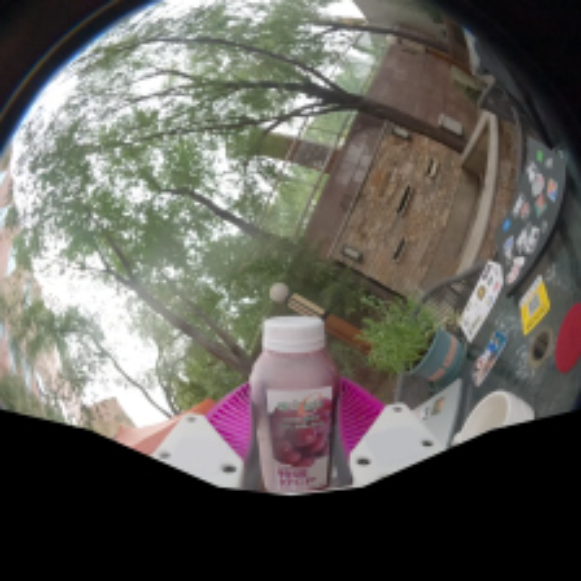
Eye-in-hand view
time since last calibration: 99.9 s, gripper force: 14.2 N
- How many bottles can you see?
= Just one bottle
- The trees located at x=195, y=156 vs the spot at x=475, y=372, which is nearer the lens?
= spot at x=475, y=372
- Where along the depth axis is the spot located at x=411, y=188, counting from the camera in feet? Leave out the unit.
= 9.1
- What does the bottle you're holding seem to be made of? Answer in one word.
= Plastic
- If I'm looking through this camera, how far away is the spot at x=203, y=278 in feet? Leave out the unit.
= 11.2
- So how far away from us is the spot at x=190, y=232 in this picture in feet? Leave out the unit.
= 10.9
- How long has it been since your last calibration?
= 99.9 s
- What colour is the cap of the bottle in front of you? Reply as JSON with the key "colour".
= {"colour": "white"}
